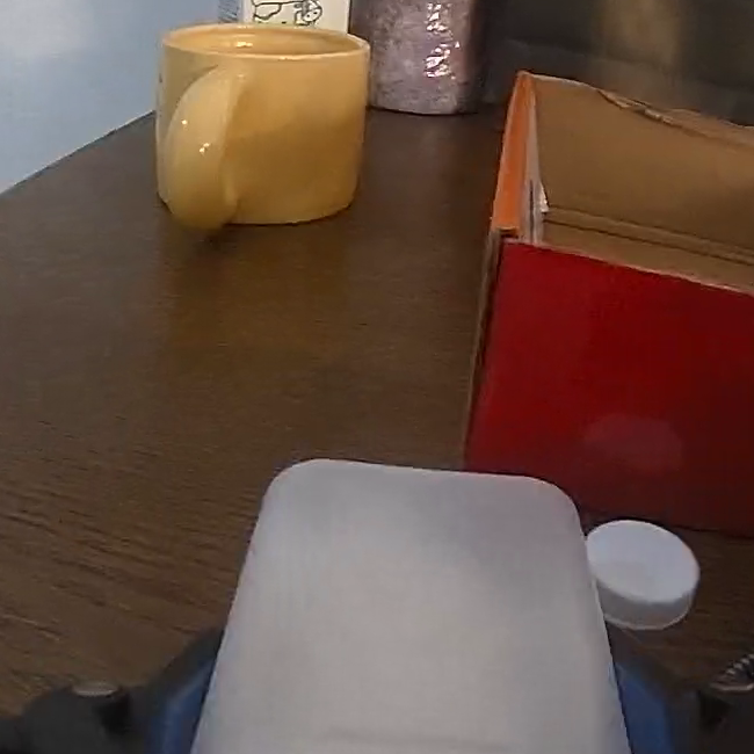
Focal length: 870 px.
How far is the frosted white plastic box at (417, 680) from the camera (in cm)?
12.4
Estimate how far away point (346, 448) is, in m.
0.240
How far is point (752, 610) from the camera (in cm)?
20.1
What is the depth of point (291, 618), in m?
0.128
